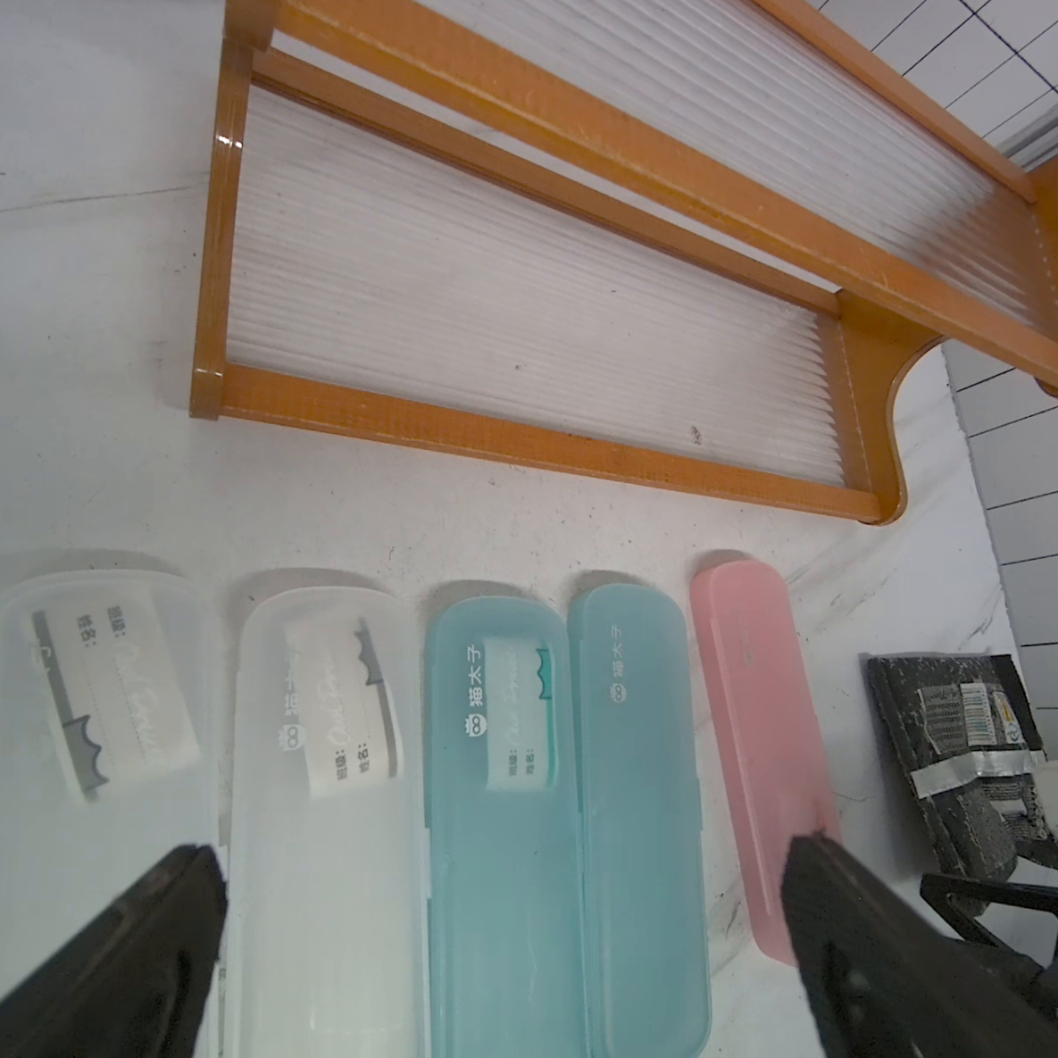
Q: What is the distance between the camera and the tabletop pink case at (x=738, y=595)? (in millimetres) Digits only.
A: 393
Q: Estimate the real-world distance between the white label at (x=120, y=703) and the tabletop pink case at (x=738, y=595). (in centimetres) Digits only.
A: 34.8
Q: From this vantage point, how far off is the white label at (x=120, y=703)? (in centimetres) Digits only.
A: 22.4
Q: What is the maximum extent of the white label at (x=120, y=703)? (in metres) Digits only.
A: 0.069
